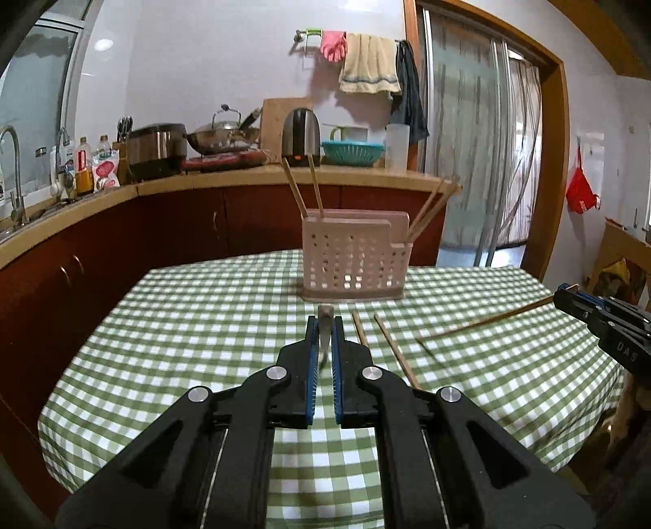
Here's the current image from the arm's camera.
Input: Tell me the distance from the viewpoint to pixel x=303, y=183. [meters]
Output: 0.711 meters
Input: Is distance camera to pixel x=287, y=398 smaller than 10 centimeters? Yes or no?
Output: yes
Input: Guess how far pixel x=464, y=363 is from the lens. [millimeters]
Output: 287 millimeters
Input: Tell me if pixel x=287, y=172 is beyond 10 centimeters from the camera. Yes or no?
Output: yes
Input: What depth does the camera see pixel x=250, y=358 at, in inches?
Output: 11.7 inches
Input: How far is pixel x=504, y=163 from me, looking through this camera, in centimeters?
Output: 129.9 centimeters
